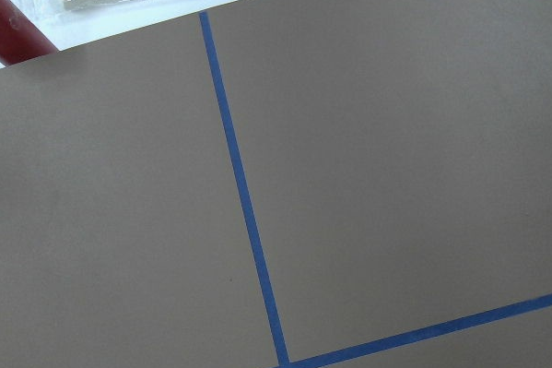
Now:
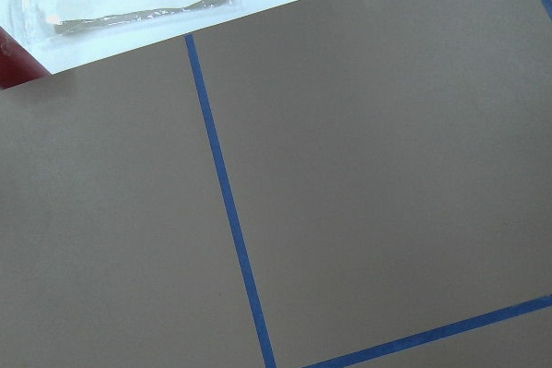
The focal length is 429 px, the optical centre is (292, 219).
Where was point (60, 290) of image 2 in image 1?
[67, 271]
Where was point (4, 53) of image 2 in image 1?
[12, 26]
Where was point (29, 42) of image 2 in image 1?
[37, 18]
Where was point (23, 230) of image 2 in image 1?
[30, 209]
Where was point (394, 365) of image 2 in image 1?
[409, 357]
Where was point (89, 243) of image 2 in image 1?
[98, 225]
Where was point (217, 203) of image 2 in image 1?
[229, 187]
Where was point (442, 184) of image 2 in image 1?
[463, 173]
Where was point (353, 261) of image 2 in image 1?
[368, 249]
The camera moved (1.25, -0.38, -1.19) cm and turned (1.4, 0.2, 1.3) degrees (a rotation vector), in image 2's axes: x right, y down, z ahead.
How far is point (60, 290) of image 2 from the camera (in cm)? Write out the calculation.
In image 1: (67, 271)
Lens distortion: small
With the camera's turn undone = (67, 271) rotated by (-1.4, -0.2, -1.3) degrees = (66, 287)
Disparity in x = 66 − 60 = 6 px, too small to triangulate
Depth ≈ 44.3 cm
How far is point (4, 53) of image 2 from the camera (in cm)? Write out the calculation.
In image 1: (12, 26)
Lens distortion: small
With the camera's turn undone = (12, 26) rotated by (-1.4, -0.2, -1.3) degrees = (9, 44)
Disparity in y = 44 − 53 = -9 px, too small to triangulate
Depth ≈ 51.1 cm
